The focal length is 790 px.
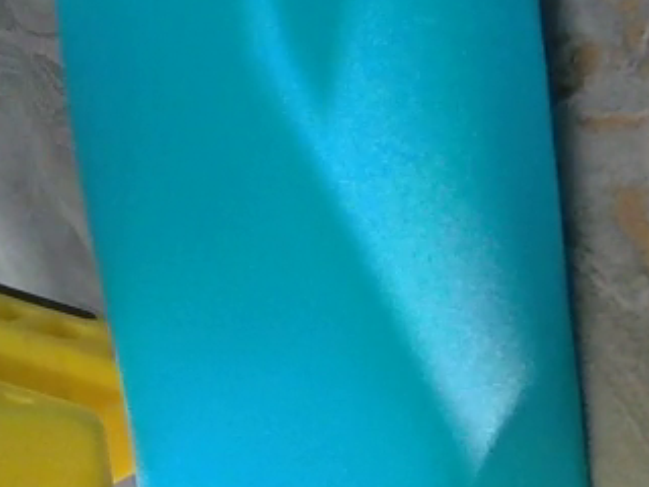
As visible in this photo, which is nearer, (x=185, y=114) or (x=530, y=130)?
(x=530, y=130)

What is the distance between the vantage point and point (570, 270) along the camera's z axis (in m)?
0.067

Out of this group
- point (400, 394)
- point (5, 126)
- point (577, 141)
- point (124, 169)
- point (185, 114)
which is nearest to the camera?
point (577, 141)

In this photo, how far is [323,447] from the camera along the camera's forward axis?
0.336 ft

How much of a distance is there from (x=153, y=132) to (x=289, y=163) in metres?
0.037

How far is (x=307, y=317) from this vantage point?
99mm

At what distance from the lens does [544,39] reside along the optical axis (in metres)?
0.064

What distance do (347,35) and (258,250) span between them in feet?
0.117

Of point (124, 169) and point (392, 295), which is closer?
point (392, 295)

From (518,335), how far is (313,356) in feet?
0.115

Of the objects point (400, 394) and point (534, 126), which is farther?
point (400, 394)

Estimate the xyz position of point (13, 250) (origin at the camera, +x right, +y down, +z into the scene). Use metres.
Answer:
(-0.089, 0.002, 0.240)

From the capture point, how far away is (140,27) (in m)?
0.118

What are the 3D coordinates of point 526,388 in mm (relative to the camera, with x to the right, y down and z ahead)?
(19, 13, 71)

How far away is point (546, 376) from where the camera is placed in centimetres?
6.9

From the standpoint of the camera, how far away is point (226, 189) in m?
0.109

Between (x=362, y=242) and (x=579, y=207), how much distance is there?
0.027m

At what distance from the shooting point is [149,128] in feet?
0.406

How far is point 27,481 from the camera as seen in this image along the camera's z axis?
4.59 inches

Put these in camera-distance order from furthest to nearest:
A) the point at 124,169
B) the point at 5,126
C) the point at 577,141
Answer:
the point at 5,126, the point at 124,169, the point at 577,141

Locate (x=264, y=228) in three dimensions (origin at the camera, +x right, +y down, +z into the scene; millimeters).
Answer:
(-7, -2, 102)
